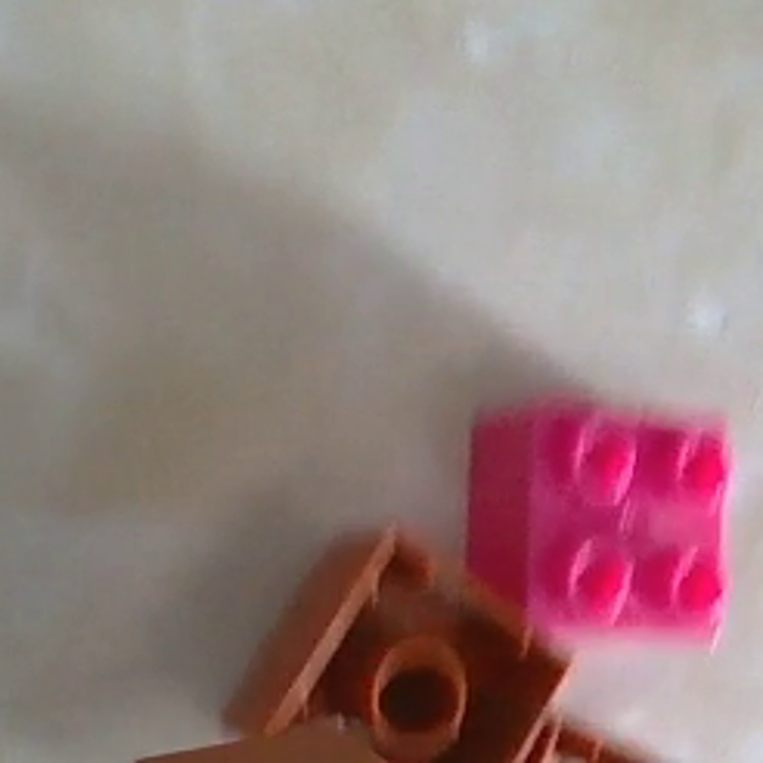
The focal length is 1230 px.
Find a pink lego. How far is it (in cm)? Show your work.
Position in the image: (597, 510)
Edge pixels: (468, 509), (722, 525)
Size in pixels = sqrt((722 - 468)^2 + (525 - 509)^2) = 255 px
Real size ≈ 3.5 cm
Distance from the camera = focal length * real size / size in pixels = 1230 * 3.5 / 255 = 16.9 cm
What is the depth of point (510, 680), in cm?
15.8
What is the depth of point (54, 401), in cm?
15.9
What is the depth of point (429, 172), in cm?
17.9
